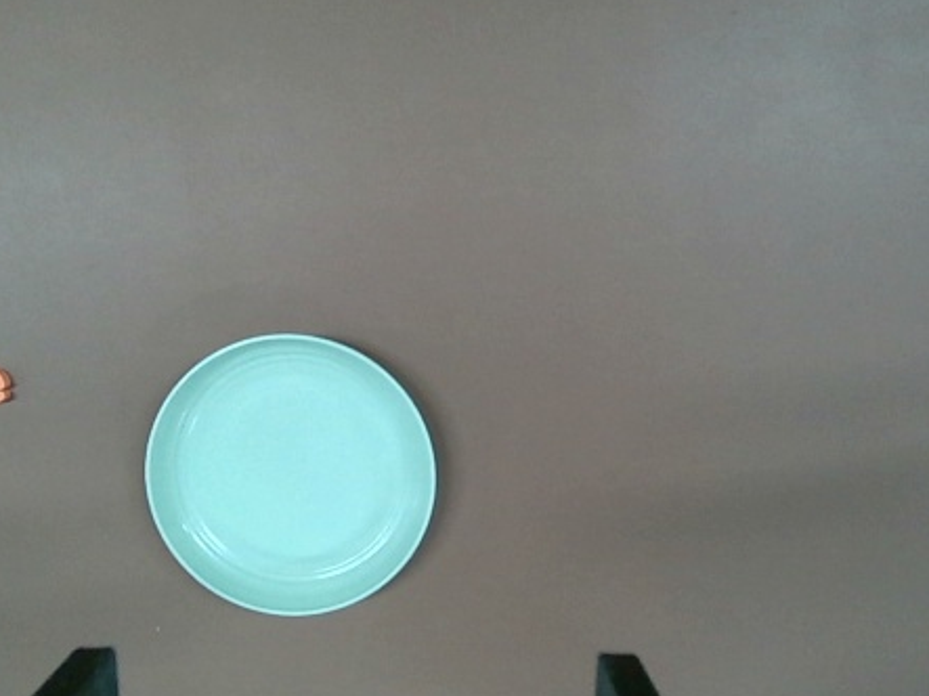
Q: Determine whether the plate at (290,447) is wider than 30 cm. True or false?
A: false
